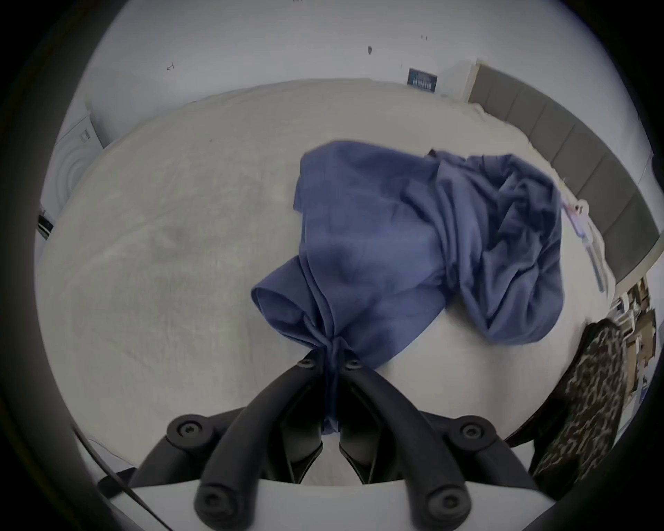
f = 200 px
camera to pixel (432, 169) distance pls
Roughly 175 millimeters.
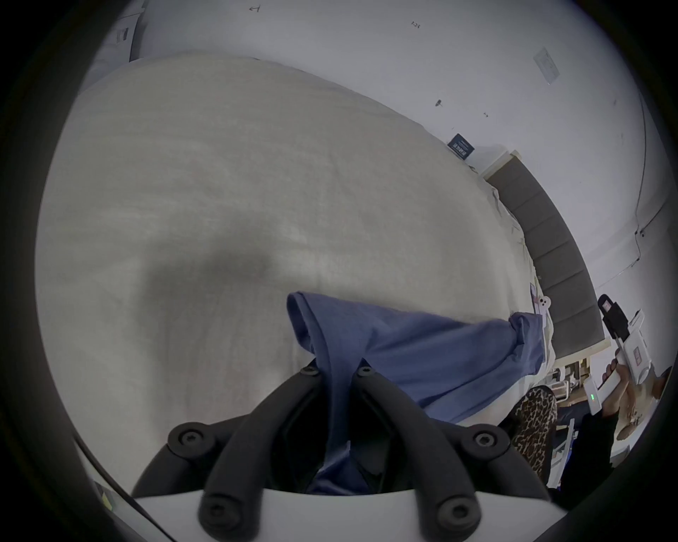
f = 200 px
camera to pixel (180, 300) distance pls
Roughly 115 millimeters.
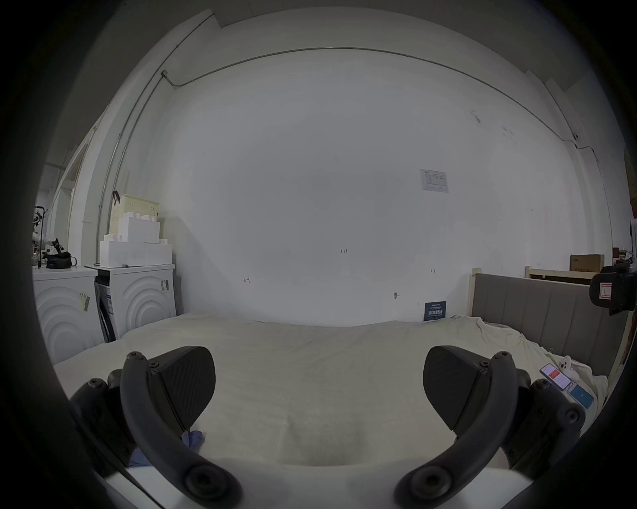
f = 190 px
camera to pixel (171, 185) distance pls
Roughly 1284 millimeters.
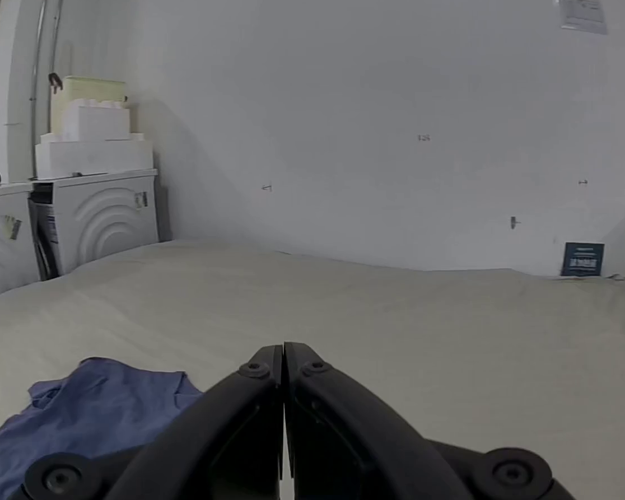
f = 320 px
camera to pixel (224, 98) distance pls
Roughly 1301 millimeters.
